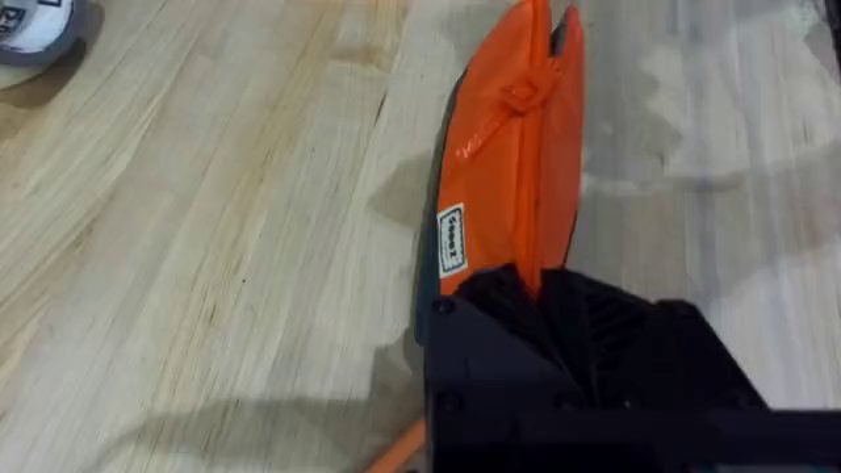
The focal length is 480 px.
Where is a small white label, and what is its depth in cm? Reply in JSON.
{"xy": [451, 217], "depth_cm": 23.3}
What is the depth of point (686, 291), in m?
0.314
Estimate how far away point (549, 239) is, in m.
0.212
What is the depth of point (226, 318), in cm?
26.5
